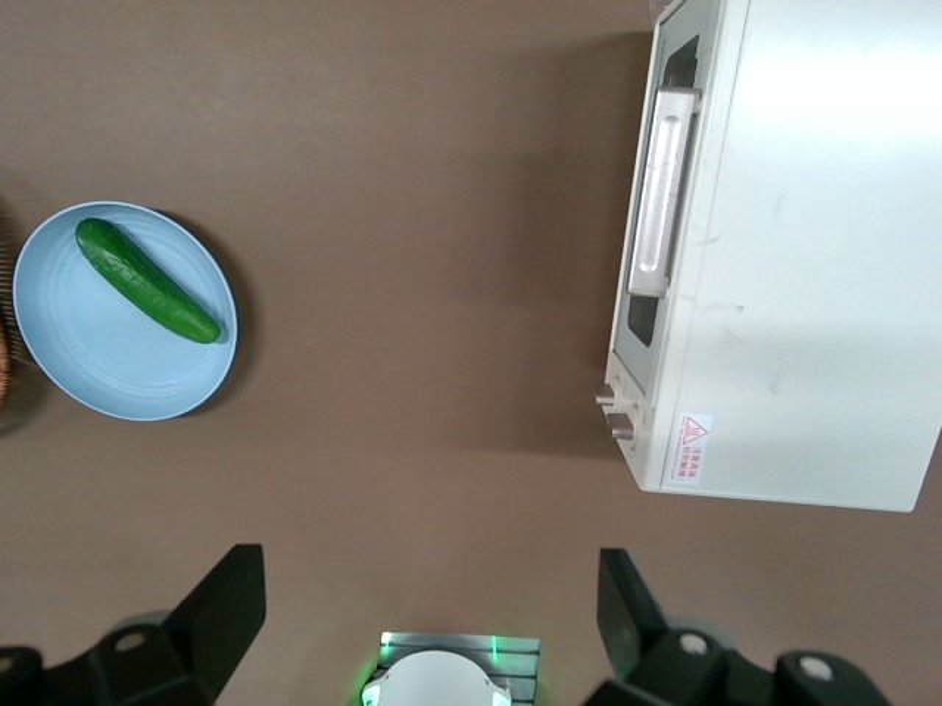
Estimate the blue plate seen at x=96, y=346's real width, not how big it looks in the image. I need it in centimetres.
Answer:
around 22.7 cm
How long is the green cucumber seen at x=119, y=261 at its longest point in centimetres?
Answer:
around 16.2 cm
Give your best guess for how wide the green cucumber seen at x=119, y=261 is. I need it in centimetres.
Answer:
around 4.2 cm
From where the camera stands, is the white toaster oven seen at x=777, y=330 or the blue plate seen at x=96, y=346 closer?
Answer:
the white toaster oven
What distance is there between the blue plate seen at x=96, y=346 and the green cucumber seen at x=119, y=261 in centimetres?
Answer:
around 11.9 cm
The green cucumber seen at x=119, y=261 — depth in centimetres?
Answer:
around 53.8 cm
